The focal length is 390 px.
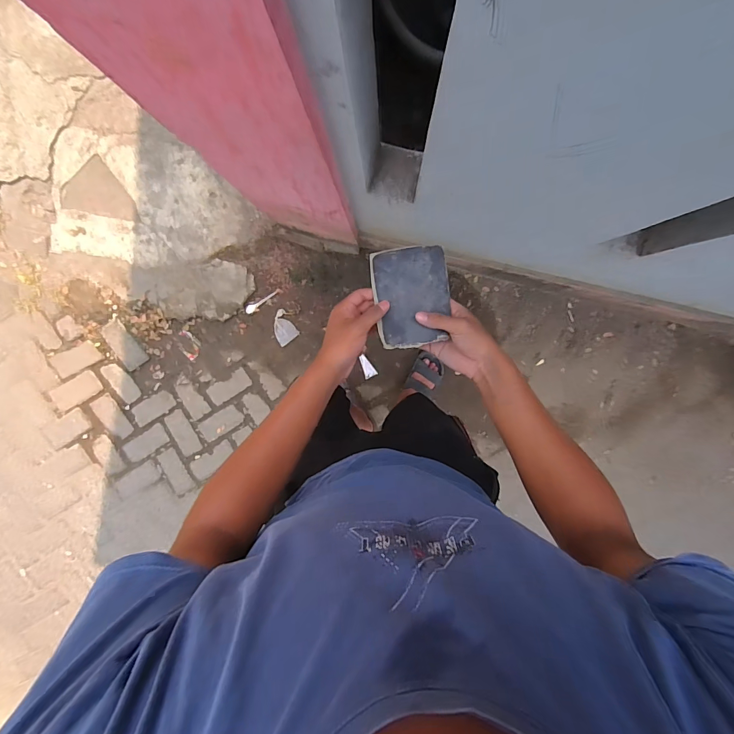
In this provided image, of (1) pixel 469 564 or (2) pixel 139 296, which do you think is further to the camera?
(2) pixel 139 296

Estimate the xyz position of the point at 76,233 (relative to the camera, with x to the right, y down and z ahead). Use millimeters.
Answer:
(-1126, -516, 1502)

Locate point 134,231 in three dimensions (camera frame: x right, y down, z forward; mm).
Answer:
(-884, -516, 1474)

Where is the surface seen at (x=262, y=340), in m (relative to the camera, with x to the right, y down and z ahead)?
(-0.417, -0.105, 1.544)

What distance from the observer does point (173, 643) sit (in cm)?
22.1

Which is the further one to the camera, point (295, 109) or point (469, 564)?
point (295, 109)

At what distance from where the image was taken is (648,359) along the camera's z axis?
1.48 meters

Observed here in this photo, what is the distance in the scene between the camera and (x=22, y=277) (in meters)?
1.56

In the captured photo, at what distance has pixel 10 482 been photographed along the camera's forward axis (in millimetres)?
1609

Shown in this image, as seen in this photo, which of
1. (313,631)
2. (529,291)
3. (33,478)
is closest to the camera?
(313,631)

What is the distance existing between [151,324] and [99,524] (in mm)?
912

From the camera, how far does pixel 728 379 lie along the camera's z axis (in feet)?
4.83

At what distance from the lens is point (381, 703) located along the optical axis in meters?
0.17

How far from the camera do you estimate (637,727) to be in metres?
0.17

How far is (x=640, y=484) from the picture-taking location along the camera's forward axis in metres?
1.57

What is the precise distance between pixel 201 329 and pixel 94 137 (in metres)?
0.77

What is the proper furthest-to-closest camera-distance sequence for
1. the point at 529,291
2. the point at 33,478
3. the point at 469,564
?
the point at 33,478
the point at 529,291
the point at 469,564

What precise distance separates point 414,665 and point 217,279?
1513 millimetres

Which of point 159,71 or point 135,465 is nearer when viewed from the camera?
point 159,71

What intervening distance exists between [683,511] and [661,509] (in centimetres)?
8.4

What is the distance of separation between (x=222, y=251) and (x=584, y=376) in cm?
147.7

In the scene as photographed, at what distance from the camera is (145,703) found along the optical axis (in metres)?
0.19

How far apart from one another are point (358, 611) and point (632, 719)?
0.13 m
